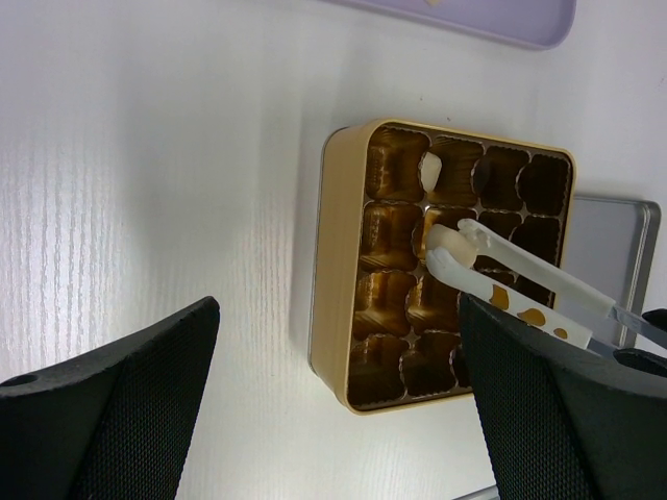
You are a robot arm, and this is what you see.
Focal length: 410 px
**The purple tray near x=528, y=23 left of the gripper? (yes/no)**
no

**Advance the TCP 400 millimetres along its approach direction: would it remain short of the purple tray? (yes/no)**
no

